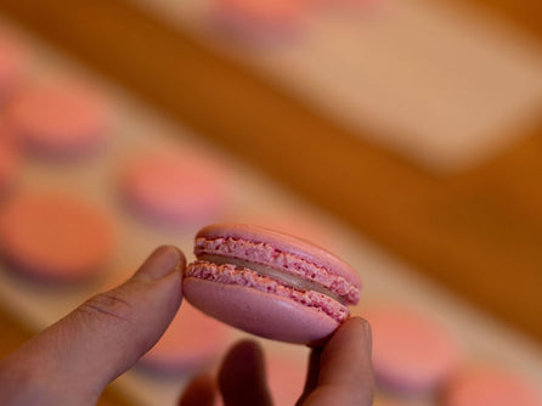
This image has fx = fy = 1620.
Prompt: From this vantage point, how far off is the pink macaron located at (270,283) in centimetres?
Response: 41.5 centimeters.

Prompt: How far away from the viewer does the macaron bottom shell located at (263,310) sit in centimetres?
Response: 41.3 centimeters.

Prompt: So how far away from us is the spot at (232,40) in this picture in centimetres?
Response: 76.0 centimeters.

Prompt: How far off is the spot at (380,4) from whoever took this picture in centimetres?
Response: 82.5 centimeters.

Prompt: What's the distance to the spot at (528,137) from the camera position in centimetres?
Response: 72.8 centimeters.

